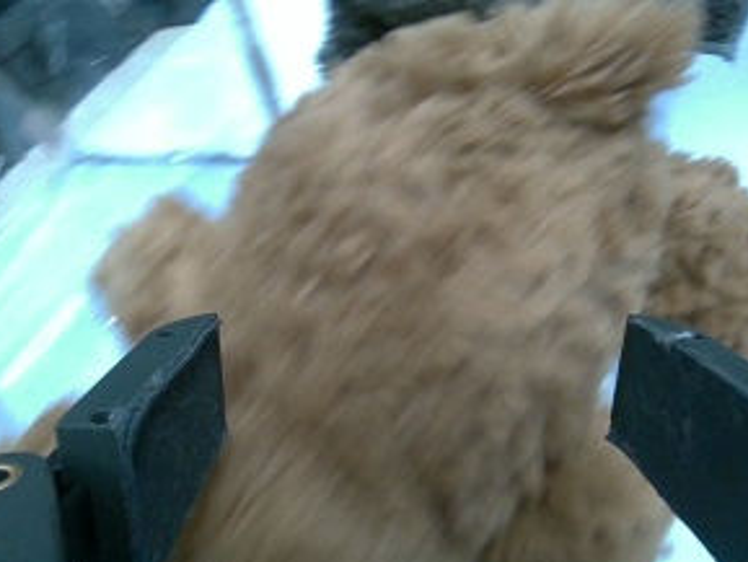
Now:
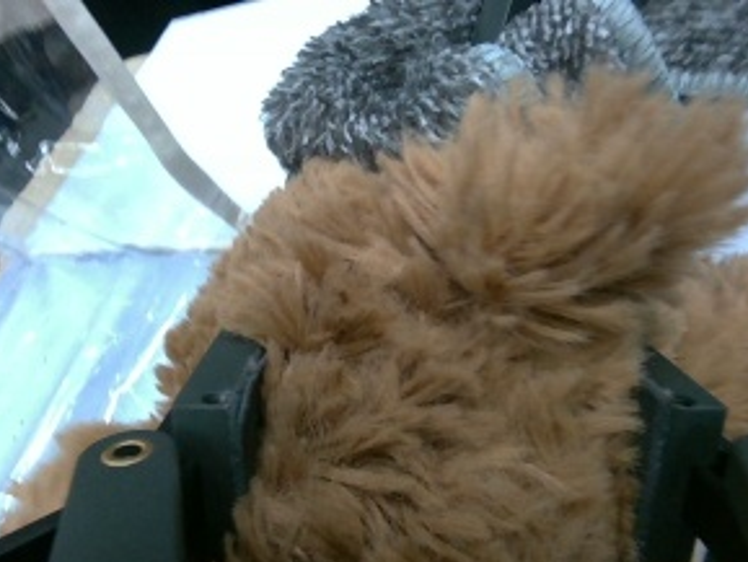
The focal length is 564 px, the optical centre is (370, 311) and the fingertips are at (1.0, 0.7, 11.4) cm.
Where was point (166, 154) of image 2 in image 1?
[247, 45]
